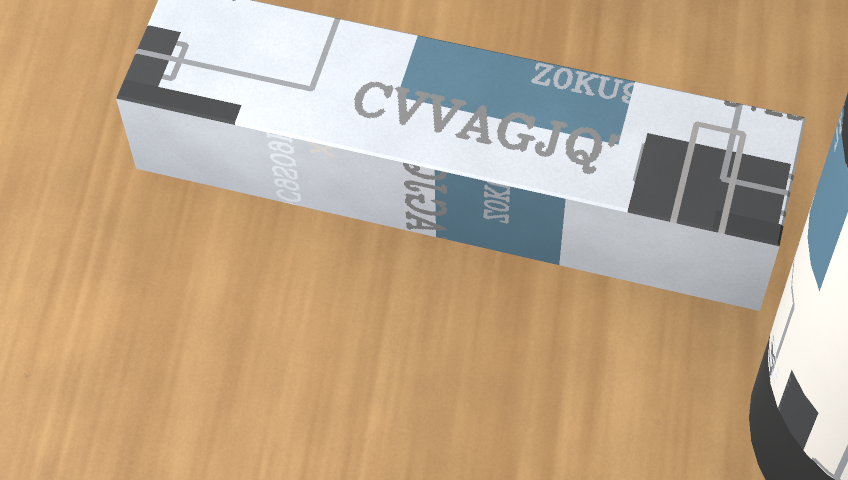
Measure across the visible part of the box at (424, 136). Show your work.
Physical span: about 20.5 cm
Opposite edges: (127, 73), (785, 214)
Span in the image = sqrt((785 - 127)^2 + (214 - 73)^2) = 673 px
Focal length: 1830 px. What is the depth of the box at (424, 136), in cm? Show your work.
Depth = focal length * physical span / span in the image = 1830 * 20.5 / 673 = 55.7 cm
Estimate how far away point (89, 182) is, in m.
0.59
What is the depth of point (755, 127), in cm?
55.1
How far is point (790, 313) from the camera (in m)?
0.48
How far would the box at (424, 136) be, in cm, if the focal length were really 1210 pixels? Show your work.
Depth = focal length * physical span / span in the image = 1210 * 20.5 / 673 = 36.9 cm
